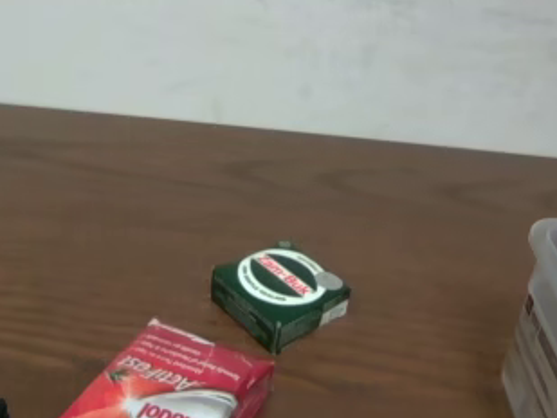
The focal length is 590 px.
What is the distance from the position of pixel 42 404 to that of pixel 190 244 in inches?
6.41

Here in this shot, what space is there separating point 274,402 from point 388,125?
379mm

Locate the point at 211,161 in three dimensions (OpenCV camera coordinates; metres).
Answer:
(-0.062, -0.044, 0.549)

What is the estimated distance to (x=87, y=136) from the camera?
1.873 feet

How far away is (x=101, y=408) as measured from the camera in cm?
25.6

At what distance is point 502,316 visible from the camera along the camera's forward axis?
1.288ft

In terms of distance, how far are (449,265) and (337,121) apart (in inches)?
9.14

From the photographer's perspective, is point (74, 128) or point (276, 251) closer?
point (276, 251)

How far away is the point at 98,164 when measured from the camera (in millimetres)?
522

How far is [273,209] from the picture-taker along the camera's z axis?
484mm

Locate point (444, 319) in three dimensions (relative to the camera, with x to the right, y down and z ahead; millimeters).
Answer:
(109, 73, 383)

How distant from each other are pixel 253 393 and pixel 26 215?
25.6cm

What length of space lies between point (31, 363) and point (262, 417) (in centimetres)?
13.0

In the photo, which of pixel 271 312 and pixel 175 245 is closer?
pixel 271 312

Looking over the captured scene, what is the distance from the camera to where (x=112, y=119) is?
61.1cm

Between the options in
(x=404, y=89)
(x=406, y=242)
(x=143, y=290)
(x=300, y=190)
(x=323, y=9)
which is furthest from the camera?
(x=404, y=89)

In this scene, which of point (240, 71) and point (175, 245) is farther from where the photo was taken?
point (240, 71)

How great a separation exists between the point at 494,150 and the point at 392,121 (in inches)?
4.64

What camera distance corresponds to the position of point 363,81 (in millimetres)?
593

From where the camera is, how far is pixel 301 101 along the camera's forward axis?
606mm

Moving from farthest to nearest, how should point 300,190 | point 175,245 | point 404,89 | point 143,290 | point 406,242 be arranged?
point 404,89
point 300,190
point 406,242
point 175,245
point 143,290

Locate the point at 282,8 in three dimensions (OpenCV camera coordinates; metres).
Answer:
(0.004, -0.191, 0.559)

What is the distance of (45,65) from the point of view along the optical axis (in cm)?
59.6
